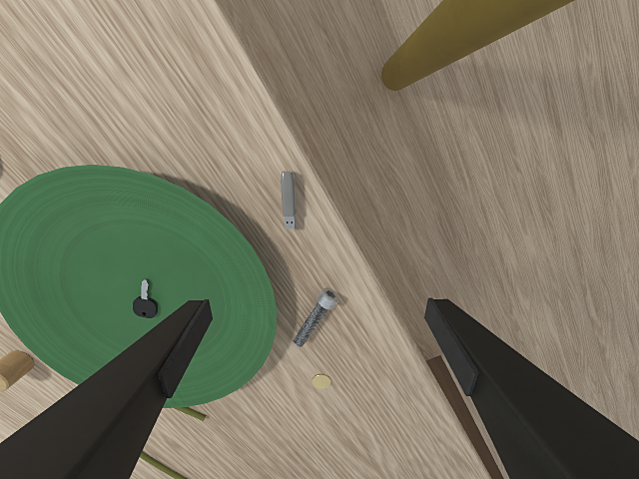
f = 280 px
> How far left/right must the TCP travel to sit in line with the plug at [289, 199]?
About 23 millimetres left, I think.
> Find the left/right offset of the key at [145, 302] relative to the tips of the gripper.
Maybe 163 millimetres left.
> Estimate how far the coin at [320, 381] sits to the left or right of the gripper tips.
Approximately 3 millimetres right.
